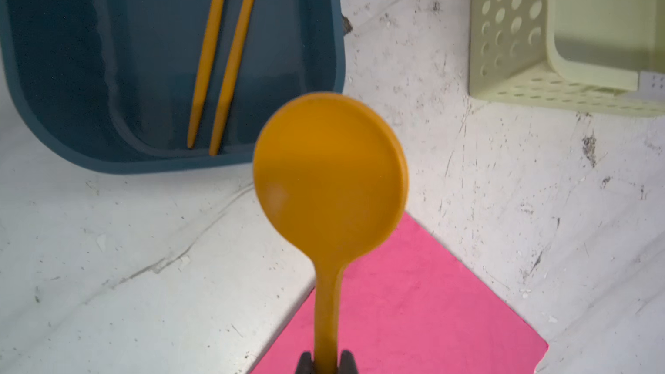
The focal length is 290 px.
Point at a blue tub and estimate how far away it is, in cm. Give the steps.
Location: (35, 80)
Edge pixels: (2, 60), (344, 60)
Size in the image = 344 - 2 = 342 px
Real size ≈ 16.3 cm
Depth = focal length · real size / size in the image = 290 · 16.3 / 342 = 13.8 cm
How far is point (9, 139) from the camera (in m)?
0.194
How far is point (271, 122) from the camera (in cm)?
7.4
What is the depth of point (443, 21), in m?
0.243
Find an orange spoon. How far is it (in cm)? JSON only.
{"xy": [330, 172], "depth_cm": 7.6}
